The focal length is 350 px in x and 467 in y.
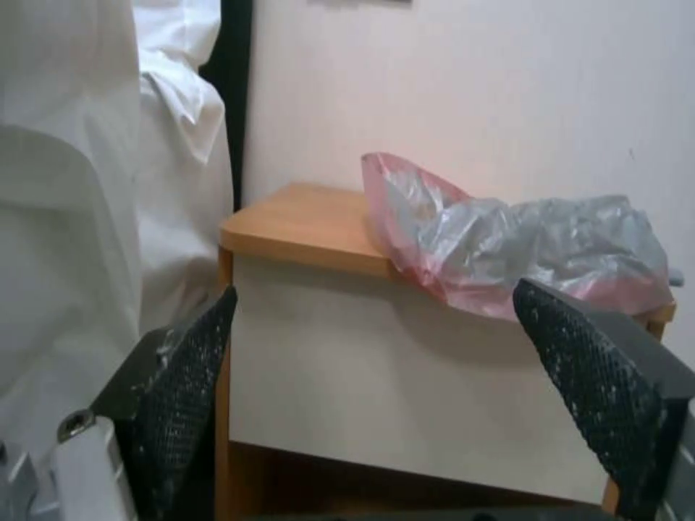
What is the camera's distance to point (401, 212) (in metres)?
0.300

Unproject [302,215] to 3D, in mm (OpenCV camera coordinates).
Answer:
(-49, -41, 390)

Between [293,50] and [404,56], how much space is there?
181mm

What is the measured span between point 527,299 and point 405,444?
0.255 meters

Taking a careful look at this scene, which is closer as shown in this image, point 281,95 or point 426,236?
point 426,236

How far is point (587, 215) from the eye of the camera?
0.286m

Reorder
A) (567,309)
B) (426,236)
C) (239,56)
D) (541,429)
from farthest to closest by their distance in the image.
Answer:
(239,56) → (541,429) → (426,236) → (567,309)

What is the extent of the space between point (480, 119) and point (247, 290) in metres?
0.455

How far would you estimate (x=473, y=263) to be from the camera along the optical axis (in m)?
0.265

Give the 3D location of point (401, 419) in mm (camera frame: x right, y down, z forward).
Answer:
(52, 110, 337)

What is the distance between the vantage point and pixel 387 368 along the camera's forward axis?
1.075 feet

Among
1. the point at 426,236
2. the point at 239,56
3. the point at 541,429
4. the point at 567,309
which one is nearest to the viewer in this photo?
the point at 567,309

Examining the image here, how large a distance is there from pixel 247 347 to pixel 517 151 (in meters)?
0.506

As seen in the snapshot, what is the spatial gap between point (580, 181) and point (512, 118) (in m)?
0.146

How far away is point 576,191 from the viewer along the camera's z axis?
1.986ft

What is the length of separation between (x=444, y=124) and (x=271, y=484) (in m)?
0.534

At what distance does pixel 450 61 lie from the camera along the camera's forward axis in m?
0.568

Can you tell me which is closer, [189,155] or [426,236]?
[426,236]

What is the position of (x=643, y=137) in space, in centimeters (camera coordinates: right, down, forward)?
(49.1, -16.0, 57.9)

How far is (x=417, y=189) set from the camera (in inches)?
15.56

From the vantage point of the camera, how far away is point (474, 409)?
0.331 metres

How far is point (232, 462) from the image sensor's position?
14.52 inches

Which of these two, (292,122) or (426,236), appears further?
(292,122)
